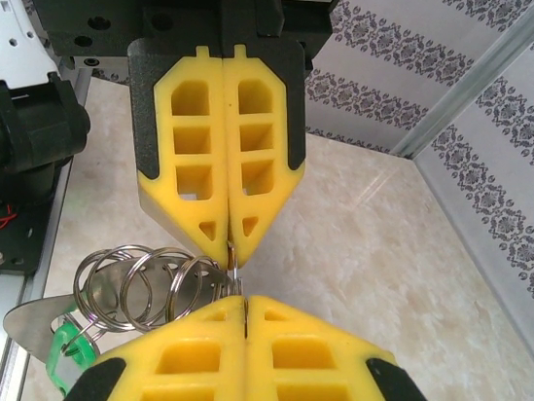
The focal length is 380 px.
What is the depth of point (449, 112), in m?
0.85
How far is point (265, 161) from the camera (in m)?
0.12
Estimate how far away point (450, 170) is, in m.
0.84
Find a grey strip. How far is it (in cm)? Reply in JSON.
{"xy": [514, 41], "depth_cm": 73.3}
